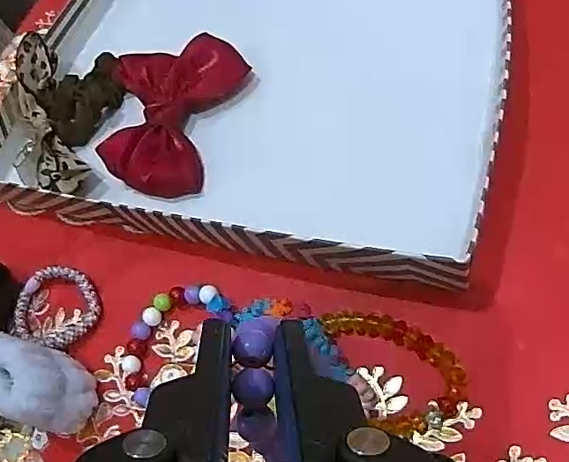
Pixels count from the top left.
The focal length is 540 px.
Which is the far one, the point at (370, 140) or the point at (503, 281)?
It's the point at (370, 140).

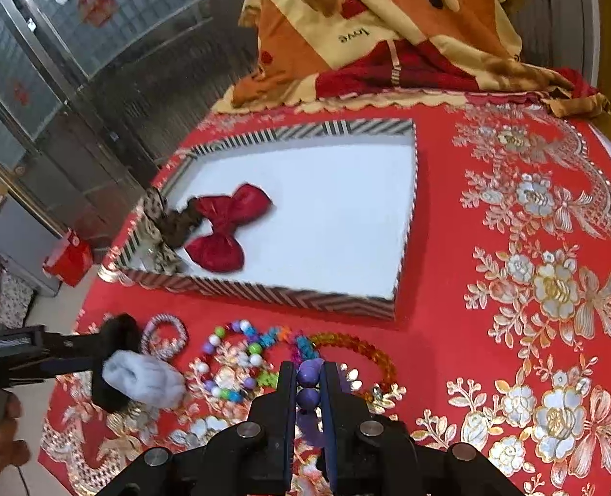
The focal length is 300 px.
Which is the far one, the striped tray at (250, 287) or the point at (346, 235)?
It's the point at (346, 235).

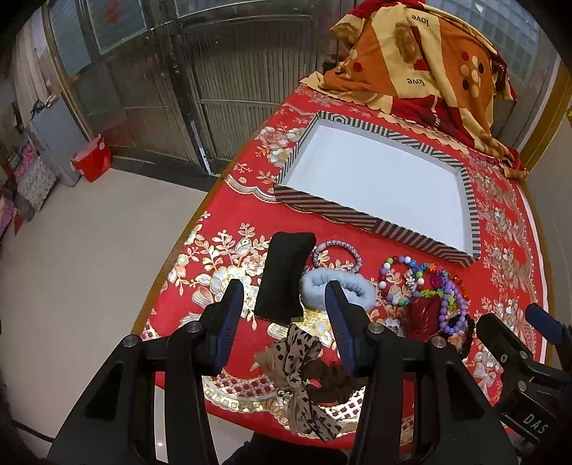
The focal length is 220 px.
Which is the far one, the leopard bow at (296, 361) or the point at (448, 186)?
It's the point at (448, 186).

